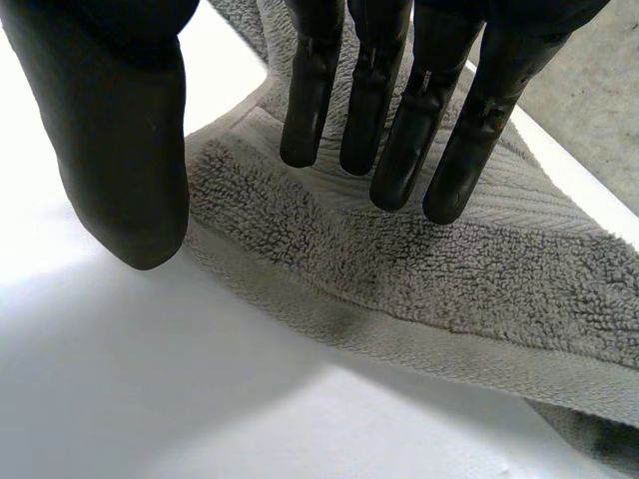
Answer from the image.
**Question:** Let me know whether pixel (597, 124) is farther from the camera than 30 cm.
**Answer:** yes

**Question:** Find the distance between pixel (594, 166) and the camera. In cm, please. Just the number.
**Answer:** 54.7

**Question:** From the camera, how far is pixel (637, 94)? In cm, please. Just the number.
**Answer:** 50.3

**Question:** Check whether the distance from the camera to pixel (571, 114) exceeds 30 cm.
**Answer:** yes

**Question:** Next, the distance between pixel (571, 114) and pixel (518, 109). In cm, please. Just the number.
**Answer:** 7.0

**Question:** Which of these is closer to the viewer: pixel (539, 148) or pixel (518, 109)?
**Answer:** pixel (539, 148)

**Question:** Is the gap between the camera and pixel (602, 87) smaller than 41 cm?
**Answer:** no

